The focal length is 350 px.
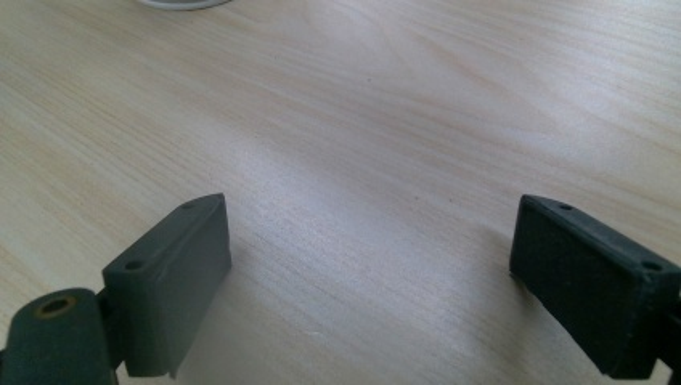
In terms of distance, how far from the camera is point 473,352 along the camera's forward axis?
9.1 centimetres

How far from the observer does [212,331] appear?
94mm

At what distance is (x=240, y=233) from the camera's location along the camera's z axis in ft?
0.352

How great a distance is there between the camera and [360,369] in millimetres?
89

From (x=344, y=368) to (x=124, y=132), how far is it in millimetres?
110

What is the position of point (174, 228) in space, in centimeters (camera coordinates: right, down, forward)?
(-3.4, 0.7, 7.1)

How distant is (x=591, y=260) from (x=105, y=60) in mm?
177

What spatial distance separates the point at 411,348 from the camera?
3.61 inches

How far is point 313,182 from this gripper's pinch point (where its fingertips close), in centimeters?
2.0

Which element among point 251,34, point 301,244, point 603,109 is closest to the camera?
point 301,244

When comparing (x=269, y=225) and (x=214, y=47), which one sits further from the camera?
(x=214, y=47)

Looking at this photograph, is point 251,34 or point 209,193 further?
point 251,34

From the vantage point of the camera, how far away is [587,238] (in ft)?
0.204

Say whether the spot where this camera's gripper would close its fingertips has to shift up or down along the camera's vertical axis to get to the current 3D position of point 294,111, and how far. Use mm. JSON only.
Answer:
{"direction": "up", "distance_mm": 37}

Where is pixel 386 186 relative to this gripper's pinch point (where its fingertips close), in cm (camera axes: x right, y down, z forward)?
(0.6, -0.8, 0.3)

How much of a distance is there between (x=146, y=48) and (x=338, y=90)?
8.4cm

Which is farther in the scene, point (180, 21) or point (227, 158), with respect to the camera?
point (180, 21)

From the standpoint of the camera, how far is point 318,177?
0.117 meters

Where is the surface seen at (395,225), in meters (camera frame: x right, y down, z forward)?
(0.017, 0.010, 0.108)

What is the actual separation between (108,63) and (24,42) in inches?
1.61

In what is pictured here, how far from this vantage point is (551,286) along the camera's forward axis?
7.1 cm

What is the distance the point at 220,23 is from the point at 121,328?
5.41 inches

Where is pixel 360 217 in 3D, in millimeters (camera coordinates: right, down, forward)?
(6, 8, 110)

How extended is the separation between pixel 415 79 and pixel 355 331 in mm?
97

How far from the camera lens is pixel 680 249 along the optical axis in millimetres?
105

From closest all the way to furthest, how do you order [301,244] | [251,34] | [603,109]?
[301,244] → [603,109] → [251,34]

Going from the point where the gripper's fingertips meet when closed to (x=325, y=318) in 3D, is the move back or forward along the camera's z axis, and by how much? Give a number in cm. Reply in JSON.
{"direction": "back", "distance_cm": 1.7}
